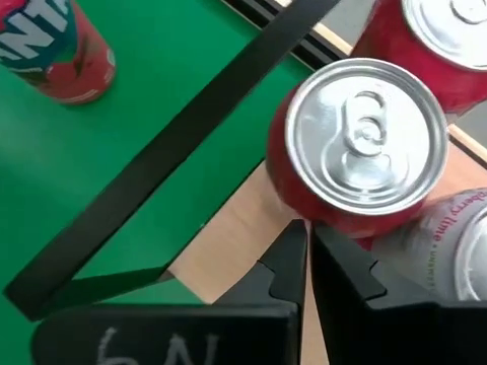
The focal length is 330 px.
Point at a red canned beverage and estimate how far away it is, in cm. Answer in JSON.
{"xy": [357, 151], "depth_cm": 10.5}
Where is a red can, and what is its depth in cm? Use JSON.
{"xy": [461, 41], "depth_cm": 11.6}
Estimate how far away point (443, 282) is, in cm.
10.3
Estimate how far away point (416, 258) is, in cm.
11.4
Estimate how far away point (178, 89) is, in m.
0.281
